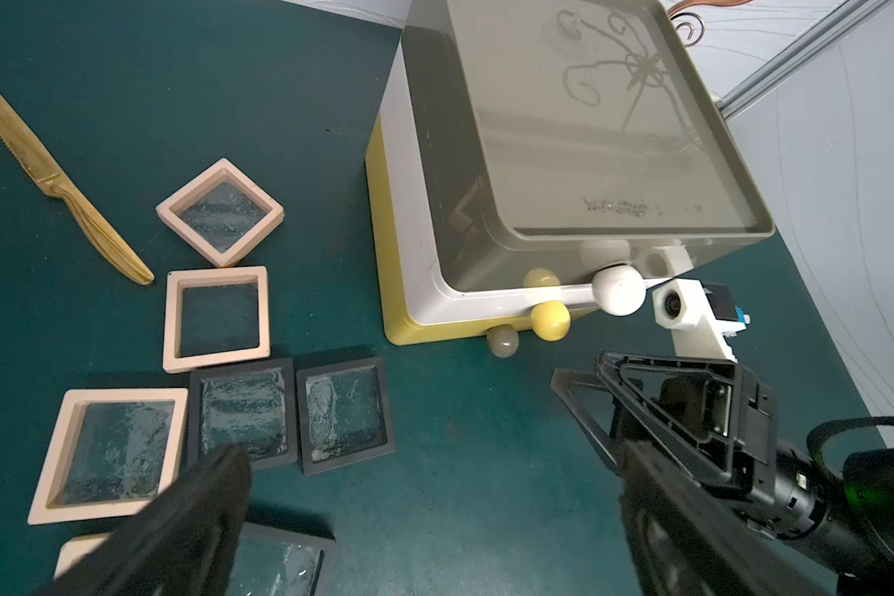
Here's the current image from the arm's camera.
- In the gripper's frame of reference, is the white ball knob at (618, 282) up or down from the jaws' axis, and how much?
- down by 2.2 centimeters
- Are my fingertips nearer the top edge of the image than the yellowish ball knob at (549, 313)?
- no
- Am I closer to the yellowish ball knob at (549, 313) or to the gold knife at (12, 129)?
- the yellowish ball knob
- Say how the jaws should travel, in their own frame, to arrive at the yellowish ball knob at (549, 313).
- right by 8.0 centimeters; down by 7.0 centimeters; forward by 16.1 centimeters
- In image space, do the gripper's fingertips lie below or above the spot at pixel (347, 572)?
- above
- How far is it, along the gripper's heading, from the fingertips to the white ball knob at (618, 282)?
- 12.0 centimeters
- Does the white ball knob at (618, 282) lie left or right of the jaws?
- right
